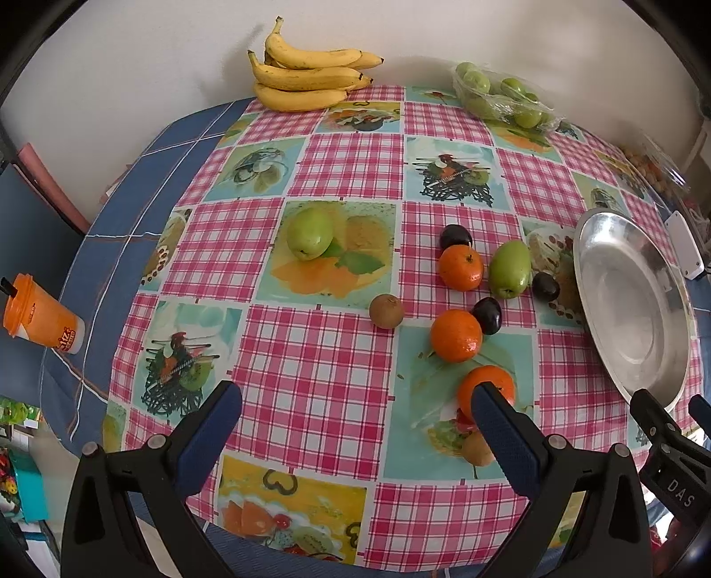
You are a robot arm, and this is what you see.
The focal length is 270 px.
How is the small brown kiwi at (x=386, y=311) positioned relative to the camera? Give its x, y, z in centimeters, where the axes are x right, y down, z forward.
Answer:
(2.2, 0.4, 18.7)
